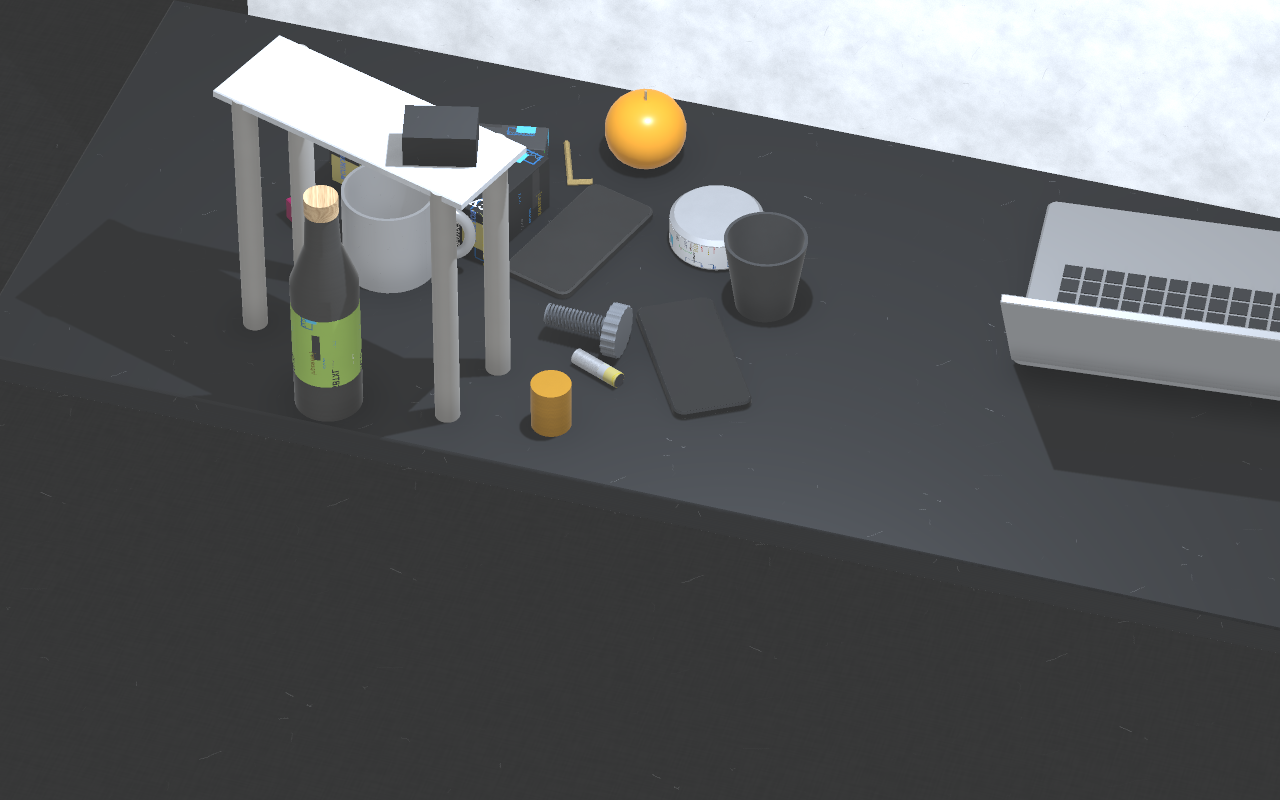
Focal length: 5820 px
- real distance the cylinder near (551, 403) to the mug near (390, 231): 0.24 m
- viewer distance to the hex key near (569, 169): 5.31 m
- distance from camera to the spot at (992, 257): 5.23 m
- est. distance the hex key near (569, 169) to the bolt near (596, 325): 0.25 m
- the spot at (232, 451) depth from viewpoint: 5.94 m
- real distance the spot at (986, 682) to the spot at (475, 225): 0.82 m
